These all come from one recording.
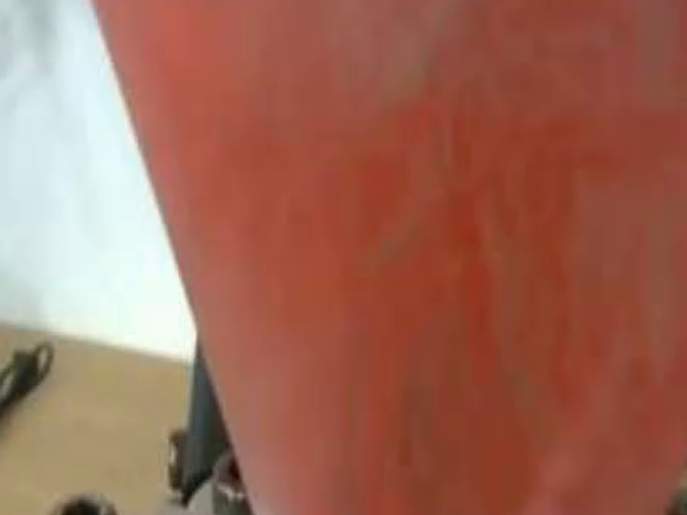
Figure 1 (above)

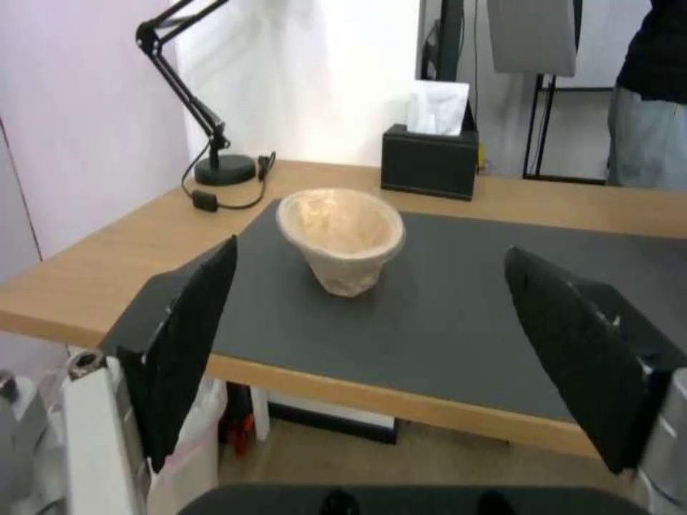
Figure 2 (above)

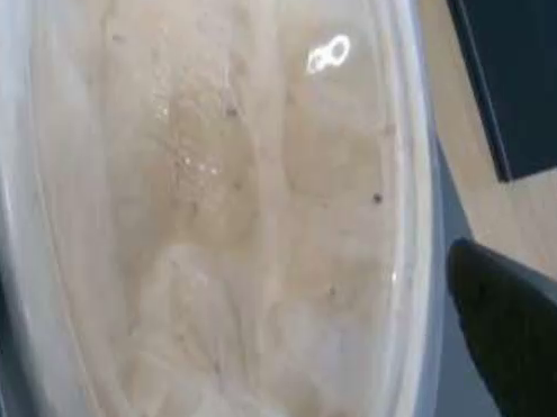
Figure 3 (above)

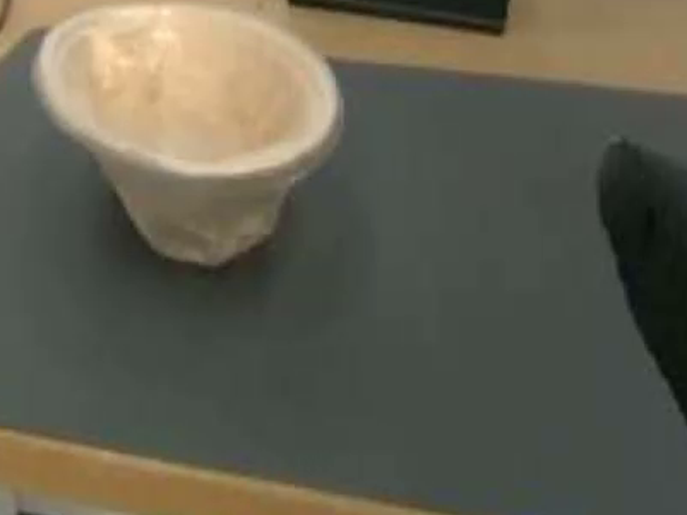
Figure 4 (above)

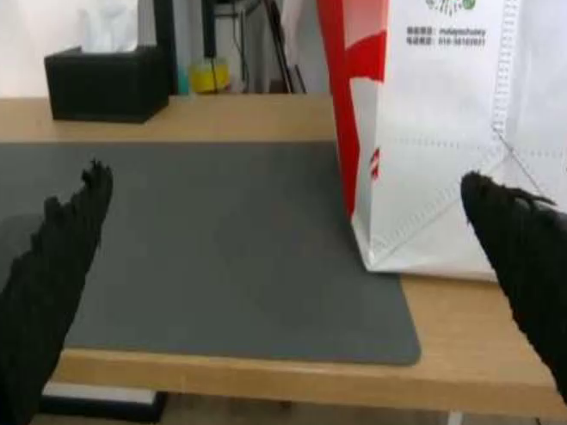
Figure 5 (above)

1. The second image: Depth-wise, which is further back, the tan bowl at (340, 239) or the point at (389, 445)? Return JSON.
{"estimate": "point at (389, 445)"}
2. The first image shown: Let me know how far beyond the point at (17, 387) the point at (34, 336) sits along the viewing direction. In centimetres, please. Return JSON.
{"estimate_cm": 12.0}
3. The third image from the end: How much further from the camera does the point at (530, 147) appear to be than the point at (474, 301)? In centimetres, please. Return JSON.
{"estimate_cm": 32.4}
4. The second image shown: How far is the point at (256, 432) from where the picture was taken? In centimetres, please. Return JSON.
{"estimate_cm": 129.1}
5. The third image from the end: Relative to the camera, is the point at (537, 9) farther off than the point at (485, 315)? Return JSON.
{"estimate": true}
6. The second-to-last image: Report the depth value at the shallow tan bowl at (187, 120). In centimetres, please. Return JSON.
{"estimate_cm": 51.0}
